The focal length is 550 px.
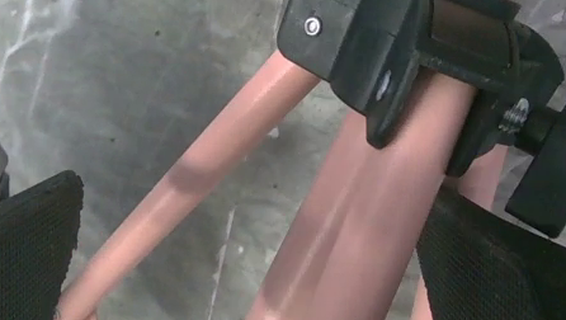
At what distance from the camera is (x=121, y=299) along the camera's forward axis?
12.32 inches

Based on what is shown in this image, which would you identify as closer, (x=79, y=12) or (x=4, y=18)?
(x=79, y=12)

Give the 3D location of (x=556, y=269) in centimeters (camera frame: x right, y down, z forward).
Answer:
(4.0, 1.6, 8.4)

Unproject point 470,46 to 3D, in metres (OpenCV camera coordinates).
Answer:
(0.031, -0.019, 0.091)

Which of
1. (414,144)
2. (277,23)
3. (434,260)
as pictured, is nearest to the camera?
(414,144)

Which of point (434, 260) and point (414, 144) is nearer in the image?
point (414, 144)

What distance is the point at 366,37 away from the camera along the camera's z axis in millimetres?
96

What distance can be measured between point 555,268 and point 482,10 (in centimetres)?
4.3

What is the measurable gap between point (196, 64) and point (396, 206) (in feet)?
0.466

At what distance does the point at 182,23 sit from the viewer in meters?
0.217

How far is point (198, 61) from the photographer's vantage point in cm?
22.0

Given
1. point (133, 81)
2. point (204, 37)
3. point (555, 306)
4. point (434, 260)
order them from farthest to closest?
point (133, 81), point (204, 37), point (434, 260), point (555, 306)

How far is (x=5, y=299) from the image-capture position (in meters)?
0.106

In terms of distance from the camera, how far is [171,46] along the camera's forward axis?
22.5 cm

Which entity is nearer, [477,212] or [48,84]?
[477,212]

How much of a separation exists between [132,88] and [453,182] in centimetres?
16.1

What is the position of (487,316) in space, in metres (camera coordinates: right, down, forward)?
(0.035, 0.027, 0.099)

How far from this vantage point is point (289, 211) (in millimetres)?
221

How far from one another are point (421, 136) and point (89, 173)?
0.230m

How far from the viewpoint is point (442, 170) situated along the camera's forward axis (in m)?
0.100

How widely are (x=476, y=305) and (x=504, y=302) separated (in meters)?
0.012

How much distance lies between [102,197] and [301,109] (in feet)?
0.461

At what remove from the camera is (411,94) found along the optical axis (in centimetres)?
9.6
